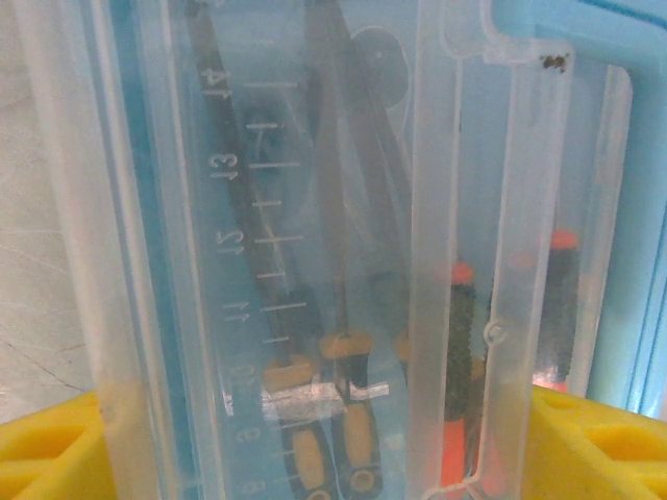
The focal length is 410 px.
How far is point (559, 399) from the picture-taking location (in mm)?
81

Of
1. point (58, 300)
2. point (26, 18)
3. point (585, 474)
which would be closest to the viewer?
point (585, 474)

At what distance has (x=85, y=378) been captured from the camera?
170 millimetres

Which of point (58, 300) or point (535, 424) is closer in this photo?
point (535, 424)

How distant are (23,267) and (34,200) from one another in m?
0.026

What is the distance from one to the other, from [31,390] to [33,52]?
12.7 centimetres

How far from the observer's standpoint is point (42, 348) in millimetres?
160

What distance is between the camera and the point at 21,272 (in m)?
0.152

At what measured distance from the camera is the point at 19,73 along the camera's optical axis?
13.8 centimetres

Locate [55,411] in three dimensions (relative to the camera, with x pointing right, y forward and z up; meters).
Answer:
(-0.050, 0.075, -0.030)

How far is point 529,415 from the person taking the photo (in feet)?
0.257

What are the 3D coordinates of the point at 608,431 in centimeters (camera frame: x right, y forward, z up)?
(4.8, 7.0, -3.1)

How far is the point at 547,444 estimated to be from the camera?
7.2cm

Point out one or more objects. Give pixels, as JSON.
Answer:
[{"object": "screwdrivers", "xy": [310, 456]}]

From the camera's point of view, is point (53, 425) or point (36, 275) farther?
point (36, 275)

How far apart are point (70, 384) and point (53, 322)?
28 millimetres

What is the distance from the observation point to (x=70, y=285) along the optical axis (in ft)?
0.524
